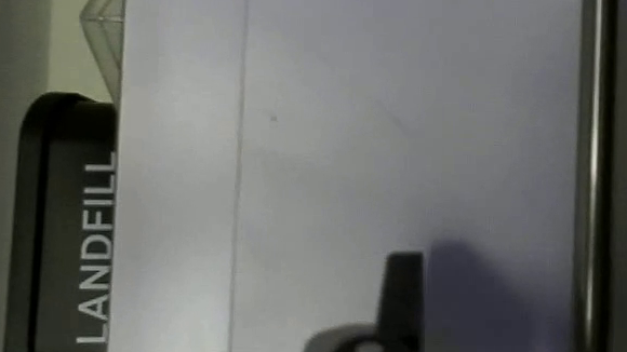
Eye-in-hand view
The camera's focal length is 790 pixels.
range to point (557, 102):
171 mm
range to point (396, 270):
150 mm
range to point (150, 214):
219 mm
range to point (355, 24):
183 mm
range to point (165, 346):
212 mm
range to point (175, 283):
211 mm
